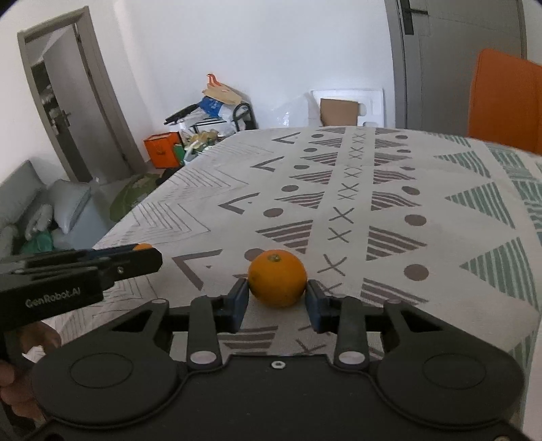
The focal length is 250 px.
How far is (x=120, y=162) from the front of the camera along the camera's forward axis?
2374mm

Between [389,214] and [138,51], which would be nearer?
[389,214]

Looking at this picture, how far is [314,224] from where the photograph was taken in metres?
0.215

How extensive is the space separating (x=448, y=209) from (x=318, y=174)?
5.83 inches

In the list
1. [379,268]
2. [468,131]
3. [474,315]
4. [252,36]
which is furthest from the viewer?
[252,36]

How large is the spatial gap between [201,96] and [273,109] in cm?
65.7

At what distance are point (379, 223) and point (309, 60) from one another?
1536 millimetres

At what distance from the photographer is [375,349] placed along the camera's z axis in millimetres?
120

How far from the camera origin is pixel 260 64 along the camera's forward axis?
1.475 m

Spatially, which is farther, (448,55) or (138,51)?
(138,51)

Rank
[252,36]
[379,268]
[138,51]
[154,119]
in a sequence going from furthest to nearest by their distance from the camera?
[154,119]
[138,51]
[252,36]
[379,268]

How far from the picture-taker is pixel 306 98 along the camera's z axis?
1.394 meters

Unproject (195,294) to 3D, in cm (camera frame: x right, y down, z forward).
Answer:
(-6.6, 5.6, 18.8)

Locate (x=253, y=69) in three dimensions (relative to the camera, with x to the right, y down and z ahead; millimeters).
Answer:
(-178, -1075, 1514)

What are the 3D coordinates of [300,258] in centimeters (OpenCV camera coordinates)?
(1.7, 2.6, 19.6)

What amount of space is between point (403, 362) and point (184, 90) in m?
2.274

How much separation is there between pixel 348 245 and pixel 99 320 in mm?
236

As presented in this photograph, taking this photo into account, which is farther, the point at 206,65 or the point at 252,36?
the point at 206,65

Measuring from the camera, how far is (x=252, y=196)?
0.274 m

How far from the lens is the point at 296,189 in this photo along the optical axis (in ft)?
0.874

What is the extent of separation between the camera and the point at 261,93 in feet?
5.318

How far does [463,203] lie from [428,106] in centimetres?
141.0

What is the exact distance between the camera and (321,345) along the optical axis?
0.463 feet
